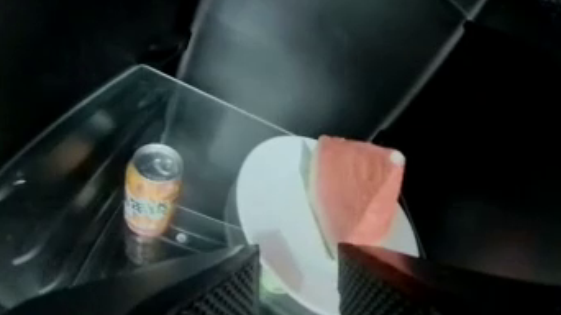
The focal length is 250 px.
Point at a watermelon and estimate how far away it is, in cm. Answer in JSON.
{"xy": [363, 192], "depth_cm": 14.9}
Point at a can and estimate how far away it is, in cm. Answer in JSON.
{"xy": [153, 189], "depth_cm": 23.9}
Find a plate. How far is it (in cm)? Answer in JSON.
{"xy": [273, 214], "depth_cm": 14.9}
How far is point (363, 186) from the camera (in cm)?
15.0
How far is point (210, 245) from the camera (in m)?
0.339
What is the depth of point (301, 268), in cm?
12.8
